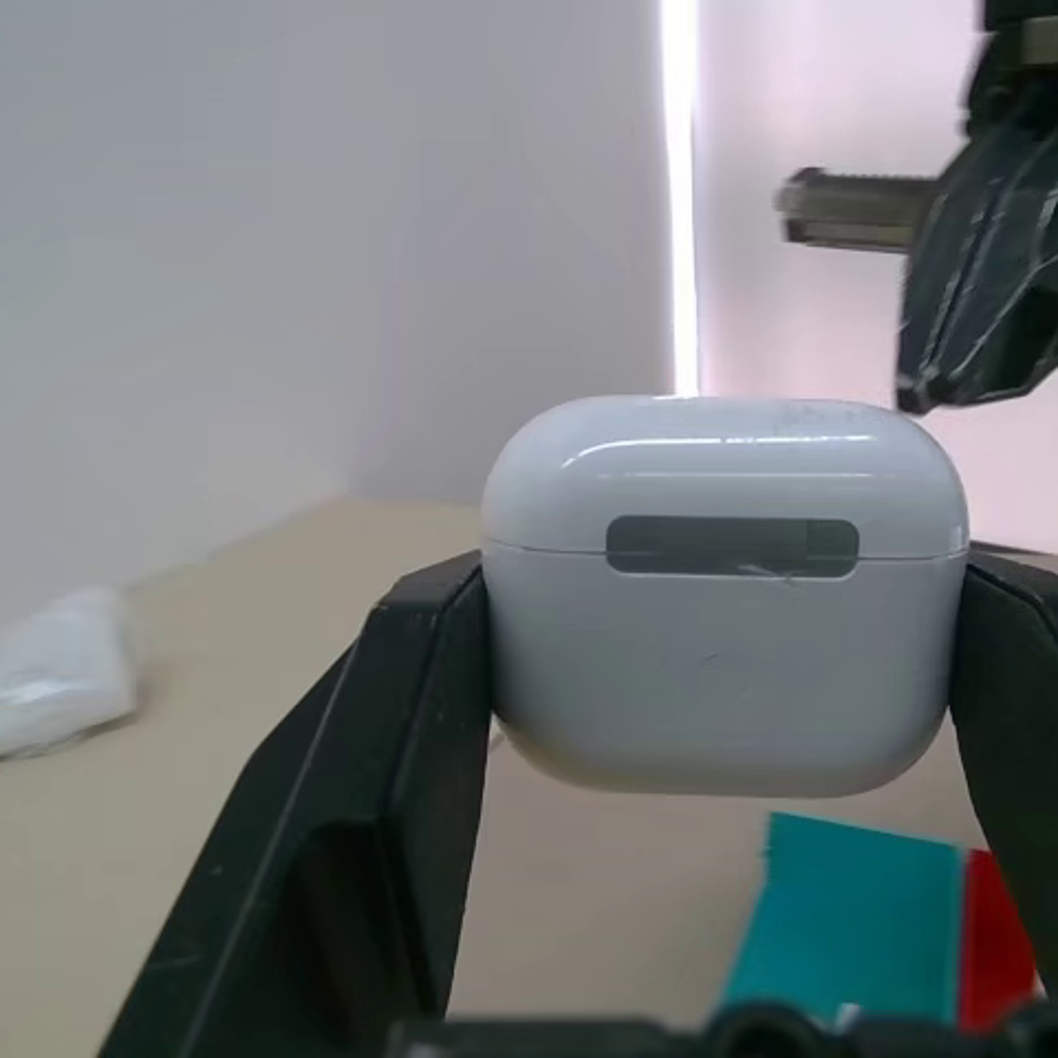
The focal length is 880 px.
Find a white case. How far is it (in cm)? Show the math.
Position in the image: (726, 578)
Edge pixels: (487, 589), (957, 602)
Span in the image = √((957 − 487)² + (602 − 589)²) = 470 px
Actual span ≈ 4.8 cm
Depth = focal length × actual span / span in the image = 880 × 4.8 / 470 = 9.0 cm
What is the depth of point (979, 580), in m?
0.090
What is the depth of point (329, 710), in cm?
6.8
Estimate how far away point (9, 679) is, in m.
0.492
